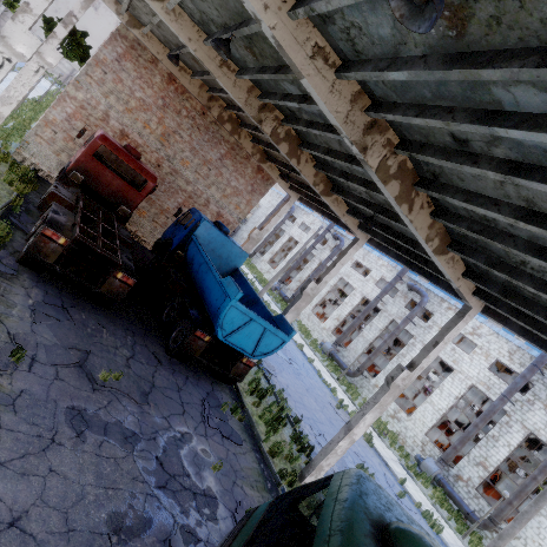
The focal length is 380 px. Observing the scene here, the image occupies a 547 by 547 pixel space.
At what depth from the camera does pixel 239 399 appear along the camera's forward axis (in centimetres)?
1362

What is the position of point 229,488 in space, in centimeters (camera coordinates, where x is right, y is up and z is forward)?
(-106, -512, 911)

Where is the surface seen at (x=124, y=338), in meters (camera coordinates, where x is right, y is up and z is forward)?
(-4.38, -1.91, 11.14)

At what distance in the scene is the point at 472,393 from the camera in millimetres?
43701

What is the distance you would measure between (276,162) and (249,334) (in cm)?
1056

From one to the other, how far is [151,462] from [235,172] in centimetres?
1618

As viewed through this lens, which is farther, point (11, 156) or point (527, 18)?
point (11, 156)

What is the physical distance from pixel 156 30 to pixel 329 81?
1202cm

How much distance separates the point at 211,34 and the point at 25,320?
8856mm

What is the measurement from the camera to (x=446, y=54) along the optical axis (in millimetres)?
4701

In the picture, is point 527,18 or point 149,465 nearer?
point 527,18

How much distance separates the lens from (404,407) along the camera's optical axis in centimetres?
4404

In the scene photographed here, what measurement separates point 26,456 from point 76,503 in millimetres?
1073

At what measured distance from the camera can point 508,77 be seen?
12.9ft

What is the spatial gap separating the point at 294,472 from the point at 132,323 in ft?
22.6

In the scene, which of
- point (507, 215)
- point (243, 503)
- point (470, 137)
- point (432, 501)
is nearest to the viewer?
point (470, 137)

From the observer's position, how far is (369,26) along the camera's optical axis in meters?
5.33

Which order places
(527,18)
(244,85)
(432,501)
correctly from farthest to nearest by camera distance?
1. (432,501)
2. (244,85)
3. (527,18)

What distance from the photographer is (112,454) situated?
7.32 metres

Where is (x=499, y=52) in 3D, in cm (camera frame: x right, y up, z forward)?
(247, 242, 406)

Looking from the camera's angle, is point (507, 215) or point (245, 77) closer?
point (507, 215)

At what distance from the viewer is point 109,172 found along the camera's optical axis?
14984mm

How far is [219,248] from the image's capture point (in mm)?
16719
